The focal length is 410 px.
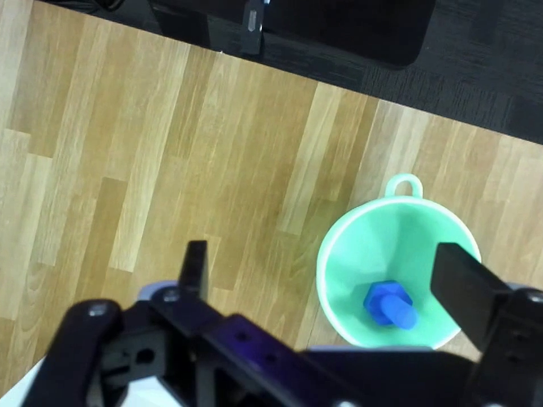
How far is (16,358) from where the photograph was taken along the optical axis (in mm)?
433

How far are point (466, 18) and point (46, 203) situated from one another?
1220 millimetres

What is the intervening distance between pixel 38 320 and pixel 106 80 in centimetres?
26.6

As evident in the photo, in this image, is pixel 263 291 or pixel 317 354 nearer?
pixel 317 354

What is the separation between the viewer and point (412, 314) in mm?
407

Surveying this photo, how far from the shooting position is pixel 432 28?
1197 mm

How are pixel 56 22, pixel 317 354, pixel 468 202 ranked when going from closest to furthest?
pixel 317 354
pixel 56 22
pixel 468 202

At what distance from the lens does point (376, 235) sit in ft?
1.50

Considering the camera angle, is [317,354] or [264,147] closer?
[317,354]

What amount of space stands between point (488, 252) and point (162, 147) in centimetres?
37.0

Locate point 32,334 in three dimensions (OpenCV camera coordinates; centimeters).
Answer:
(-25.8, 14.2, 43.2)

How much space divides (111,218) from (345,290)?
26.3 centimetres

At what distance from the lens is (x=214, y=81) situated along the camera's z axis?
42.6 centimetres

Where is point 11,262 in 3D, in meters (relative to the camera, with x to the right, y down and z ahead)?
(-0.277, 0.062, 0.424)

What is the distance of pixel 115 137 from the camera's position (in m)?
0.42

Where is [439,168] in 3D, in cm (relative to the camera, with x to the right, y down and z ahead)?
(17.8, -3.8, 45.5)

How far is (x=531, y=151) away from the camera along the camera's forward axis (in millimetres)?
461

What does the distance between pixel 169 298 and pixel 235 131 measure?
337mm

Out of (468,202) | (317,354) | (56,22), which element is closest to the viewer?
(317,354)

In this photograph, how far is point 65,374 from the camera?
8.2 cm

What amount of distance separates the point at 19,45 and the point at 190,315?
0.43m

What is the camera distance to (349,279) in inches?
17.99

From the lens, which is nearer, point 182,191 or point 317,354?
point 317,354
